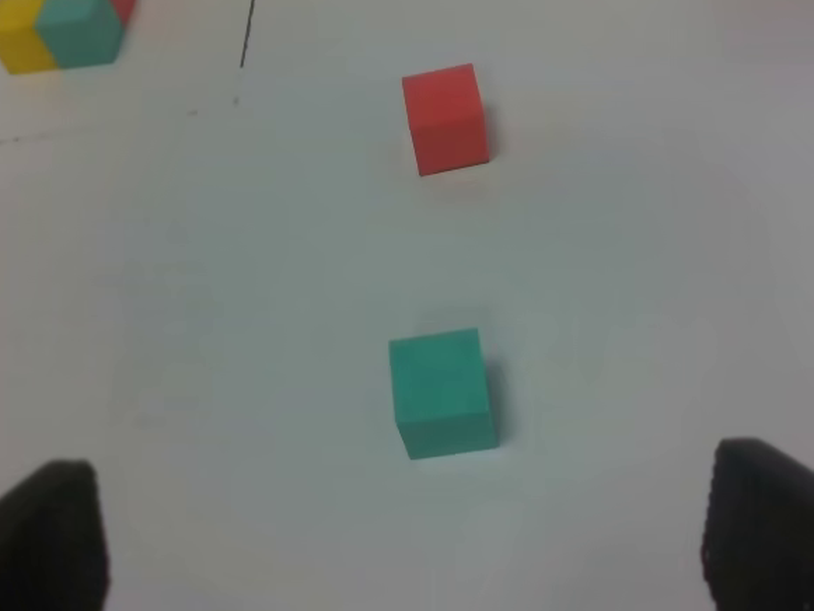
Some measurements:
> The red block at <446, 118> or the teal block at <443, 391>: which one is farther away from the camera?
the red block
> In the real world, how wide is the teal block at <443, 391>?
about 4.0 cm
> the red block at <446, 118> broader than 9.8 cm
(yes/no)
no
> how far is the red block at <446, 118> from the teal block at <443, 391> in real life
about 16.4 cm
